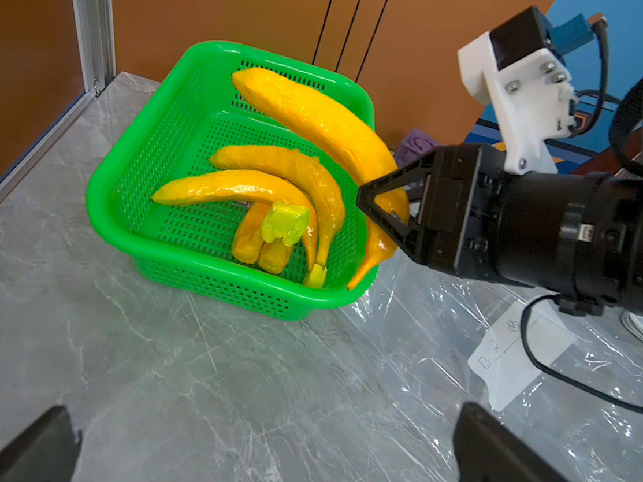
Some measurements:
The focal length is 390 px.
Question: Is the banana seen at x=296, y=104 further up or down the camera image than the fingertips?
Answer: up

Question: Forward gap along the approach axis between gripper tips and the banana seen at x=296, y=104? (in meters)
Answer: about 0.238 meters

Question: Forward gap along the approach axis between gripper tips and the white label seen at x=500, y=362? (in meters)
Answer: about 0.215 meters

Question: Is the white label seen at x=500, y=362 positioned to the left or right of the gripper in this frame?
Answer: right

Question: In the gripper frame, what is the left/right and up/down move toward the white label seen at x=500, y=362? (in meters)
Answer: right: 0.231 meters, down: 0.216 meters

